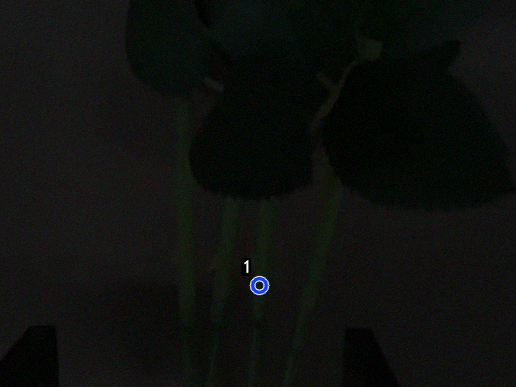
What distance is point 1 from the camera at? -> 18.6 cm
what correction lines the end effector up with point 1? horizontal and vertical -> right: 1.7 cm, then up: 0.6 cm
